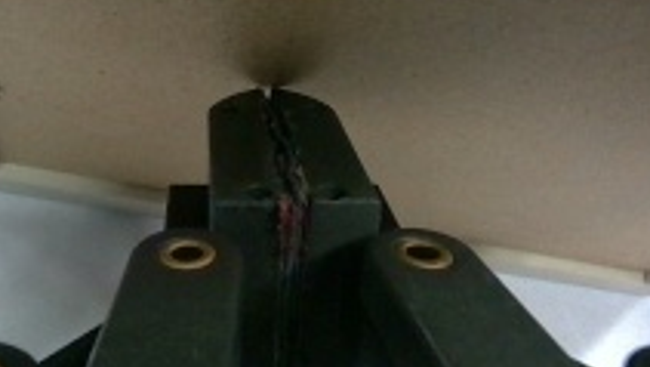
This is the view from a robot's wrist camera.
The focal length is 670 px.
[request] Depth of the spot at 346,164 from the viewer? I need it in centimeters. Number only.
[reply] 9
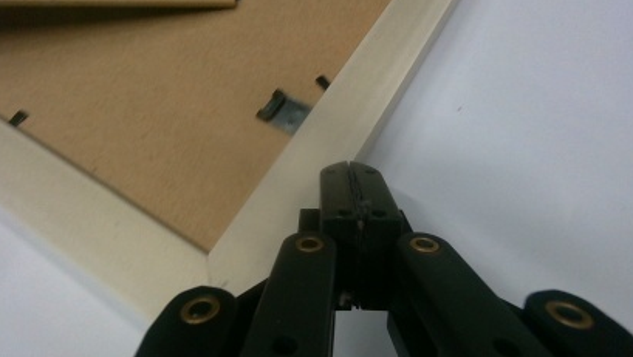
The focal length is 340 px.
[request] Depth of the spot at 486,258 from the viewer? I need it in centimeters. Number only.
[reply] 12
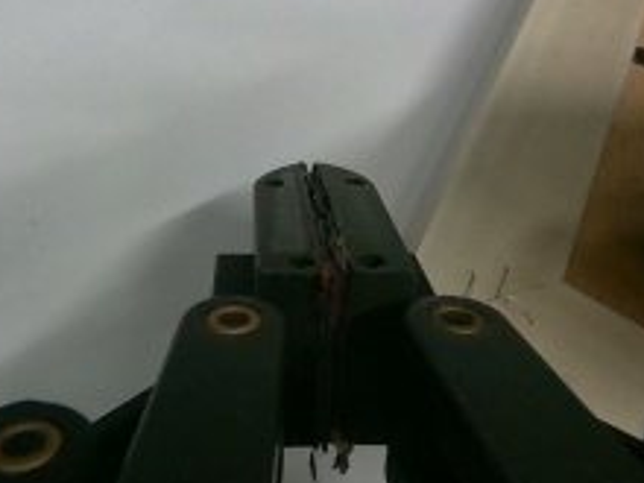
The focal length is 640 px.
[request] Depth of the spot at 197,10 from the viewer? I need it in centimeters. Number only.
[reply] 14
